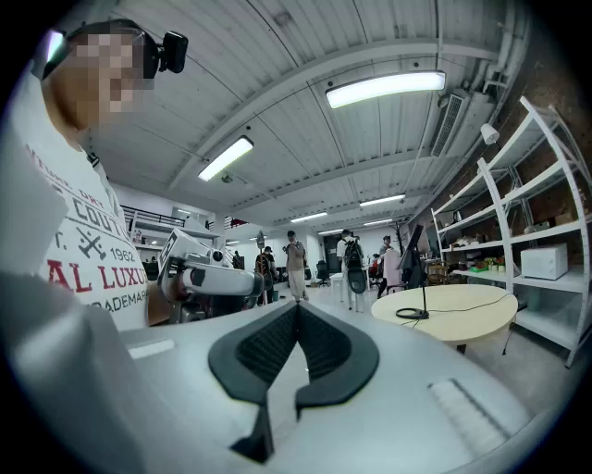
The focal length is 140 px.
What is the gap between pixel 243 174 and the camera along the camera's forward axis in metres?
2.515

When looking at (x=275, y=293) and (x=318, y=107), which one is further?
(x=275, y=293)

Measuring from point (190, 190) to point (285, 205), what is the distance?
8.601 ft

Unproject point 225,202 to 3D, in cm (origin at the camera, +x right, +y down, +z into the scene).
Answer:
(-210.5, -90.2, 356.6)

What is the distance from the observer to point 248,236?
5947mm

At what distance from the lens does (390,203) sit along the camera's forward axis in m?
4.266

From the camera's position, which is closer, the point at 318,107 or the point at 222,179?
the point at 318,107

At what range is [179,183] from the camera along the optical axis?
235.4 centimetres

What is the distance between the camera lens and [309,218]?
415.6 centimetres

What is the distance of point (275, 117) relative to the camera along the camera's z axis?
1.413 m

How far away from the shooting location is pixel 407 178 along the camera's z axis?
2802 mm

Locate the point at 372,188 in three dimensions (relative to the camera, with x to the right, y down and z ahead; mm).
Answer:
(1920, -1234, 3387)

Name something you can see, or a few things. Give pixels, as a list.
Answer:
- lamp [422,279]

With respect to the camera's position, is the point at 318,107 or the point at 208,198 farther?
the point at 208,198

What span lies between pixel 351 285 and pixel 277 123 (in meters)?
2.666

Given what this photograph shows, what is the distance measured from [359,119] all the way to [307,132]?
73.3cm

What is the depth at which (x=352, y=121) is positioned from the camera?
1.507m

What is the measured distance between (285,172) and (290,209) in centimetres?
199.2
